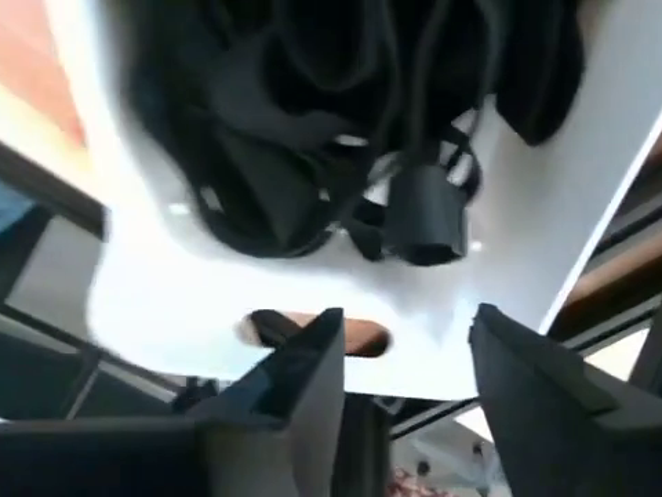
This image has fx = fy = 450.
(1) Say whether the surface at column 120, row 115 sits closer to the lens than the surface at column 600, row 181 does.
Solution: No.
(2) Please report the distance between the lens and the surface at column 275, row 97. Measure in centimeters.
Solution: 12.1
(3) Estimate the real-world distance between the surface at column 600, row 181 and the surface at column 120, row 115. Measure in centimeters.
Solution: 13.1
(4) Guess how far the surface at column 142, row 213 is from the lens. Measure in centimeters.
Solution: 15.3
(5) What depth would a depth sensor at the camera report for the surface at column 188, row 78? Measure in centimeters.
Solution: 12.7
